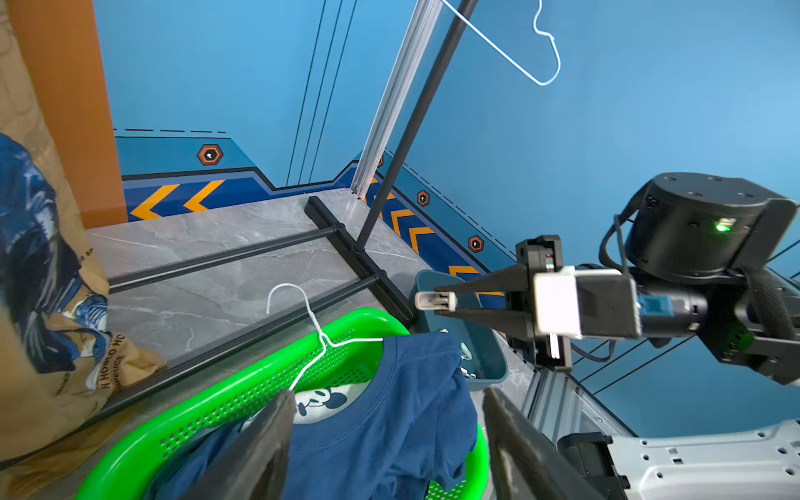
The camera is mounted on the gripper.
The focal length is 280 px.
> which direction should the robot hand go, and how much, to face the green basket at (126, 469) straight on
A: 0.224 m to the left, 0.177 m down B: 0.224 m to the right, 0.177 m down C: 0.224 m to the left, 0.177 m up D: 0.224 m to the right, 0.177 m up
A
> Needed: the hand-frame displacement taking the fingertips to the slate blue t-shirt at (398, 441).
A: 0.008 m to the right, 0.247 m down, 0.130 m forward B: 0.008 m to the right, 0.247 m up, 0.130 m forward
A
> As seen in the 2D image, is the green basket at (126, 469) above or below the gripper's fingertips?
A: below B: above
A
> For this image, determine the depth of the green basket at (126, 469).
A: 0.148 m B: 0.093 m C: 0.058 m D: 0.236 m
D
